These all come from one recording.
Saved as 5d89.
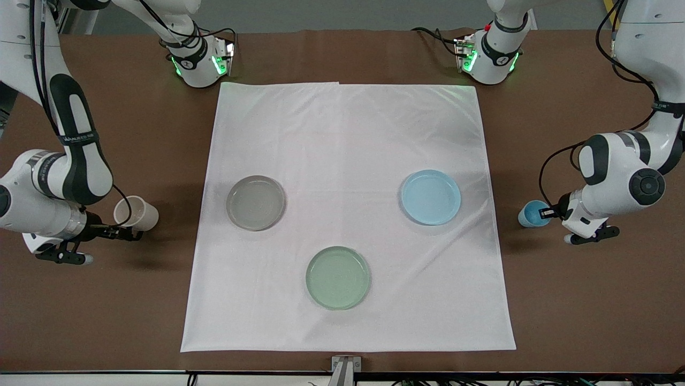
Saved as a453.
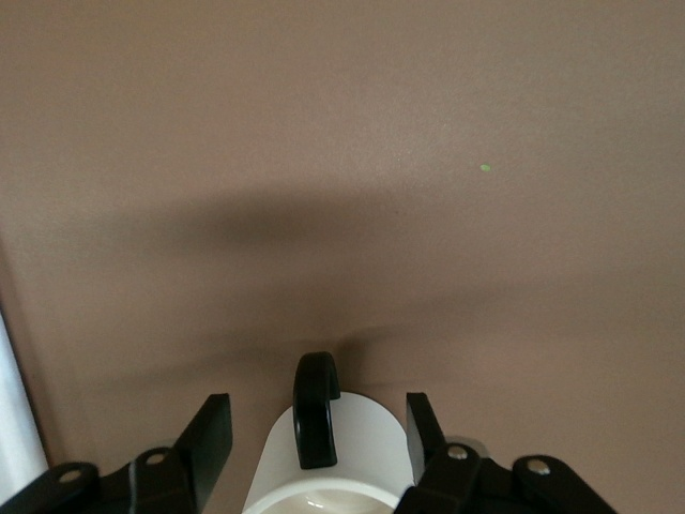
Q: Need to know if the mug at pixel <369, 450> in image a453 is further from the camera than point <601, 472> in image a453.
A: no
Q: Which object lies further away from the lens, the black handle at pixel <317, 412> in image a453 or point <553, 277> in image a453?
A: point <553, 277> in image a453
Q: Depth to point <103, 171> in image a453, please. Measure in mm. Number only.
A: 228
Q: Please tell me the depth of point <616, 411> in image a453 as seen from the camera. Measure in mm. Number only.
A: 243
